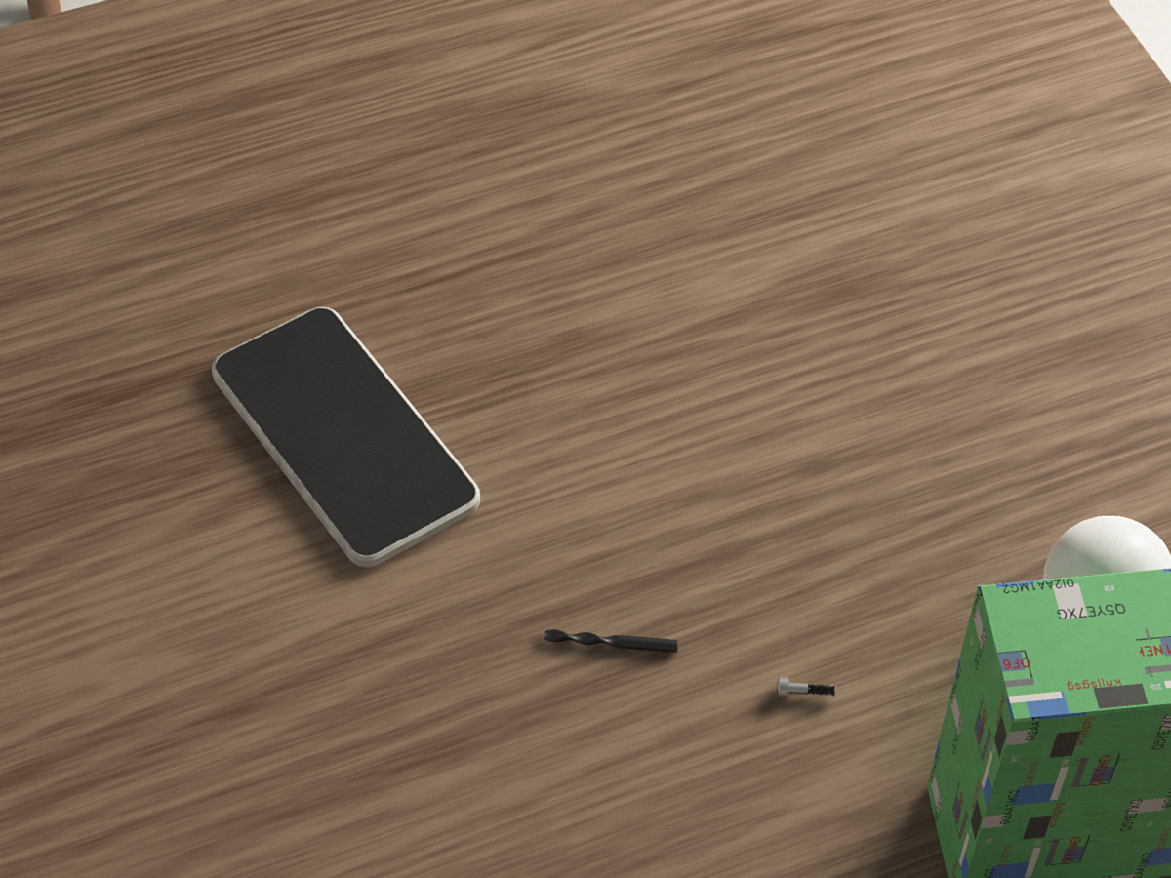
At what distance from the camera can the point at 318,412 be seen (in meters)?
1.20

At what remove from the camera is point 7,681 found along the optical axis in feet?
3.66

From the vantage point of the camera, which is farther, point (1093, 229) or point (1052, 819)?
point (1093, 229)

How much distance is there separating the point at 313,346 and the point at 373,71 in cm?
19.4

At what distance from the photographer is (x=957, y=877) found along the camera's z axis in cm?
104.5

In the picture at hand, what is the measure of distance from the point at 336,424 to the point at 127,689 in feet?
0.54

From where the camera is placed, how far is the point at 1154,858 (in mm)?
1037

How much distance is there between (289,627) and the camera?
1134 mm

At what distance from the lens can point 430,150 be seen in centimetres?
130.8

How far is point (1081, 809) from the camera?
99.3 centimetres

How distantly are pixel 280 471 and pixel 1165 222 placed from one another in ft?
1.52

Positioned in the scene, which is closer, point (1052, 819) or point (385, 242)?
point (1052, 819)

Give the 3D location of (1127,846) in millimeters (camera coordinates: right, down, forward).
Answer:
(218, 164, 1024)

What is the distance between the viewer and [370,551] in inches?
45.24

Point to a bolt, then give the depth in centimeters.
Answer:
[801,688], 111.1 centimeters

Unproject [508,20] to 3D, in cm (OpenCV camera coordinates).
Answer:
(-4.1, -22.5, 136.6)

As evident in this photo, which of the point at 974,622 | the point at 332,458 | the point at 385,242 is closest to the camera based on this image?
the point at 974,622

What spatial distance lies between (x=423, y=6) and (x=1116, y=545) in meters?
0.50
